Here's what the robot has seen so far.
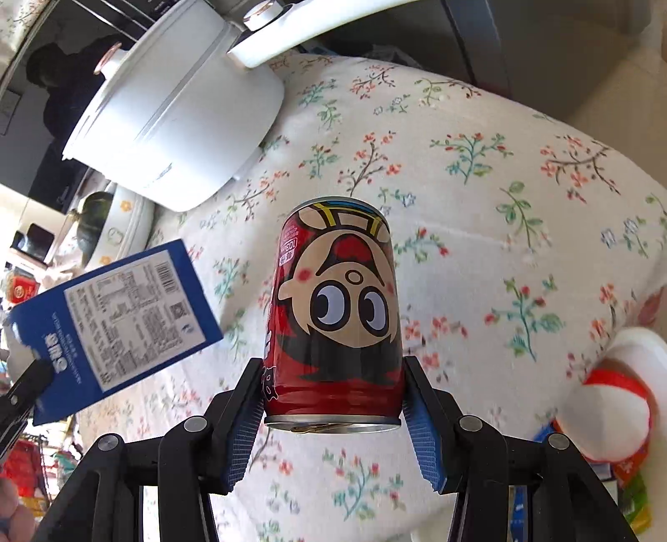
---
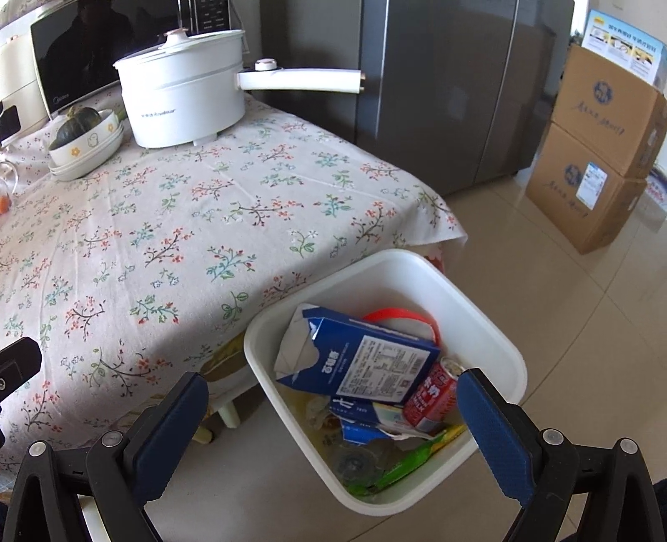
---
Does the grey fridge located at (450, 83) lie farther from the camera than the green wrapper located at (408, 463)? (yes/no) yes
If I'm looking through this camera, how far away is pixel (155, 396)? roughly 23.4 cm
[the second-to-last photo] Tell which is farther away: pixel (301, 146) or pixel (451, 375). pixel (301, 146)
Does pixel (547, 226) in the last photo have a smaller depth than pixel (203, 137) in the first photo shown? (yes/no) no
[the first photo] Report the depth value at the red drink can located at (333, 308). roughly 8.5 cm
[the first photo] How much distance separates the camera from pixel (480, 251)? roughly 15.2 cm
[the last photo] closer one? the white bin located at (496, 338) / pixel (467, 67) the white bin located at (496, 338)
